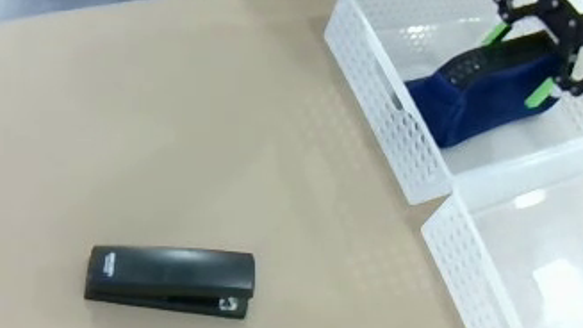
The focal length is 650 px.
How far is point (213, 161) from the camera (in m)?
0.528
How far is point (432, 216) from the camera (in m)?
0.529
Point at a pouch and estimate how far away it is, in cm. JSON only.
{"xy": [469, 104], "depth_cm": 55.5}
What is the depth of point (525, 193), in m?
0.598
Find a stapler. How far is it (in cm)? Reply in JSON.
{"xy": [170, 280], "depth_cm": 42.7}
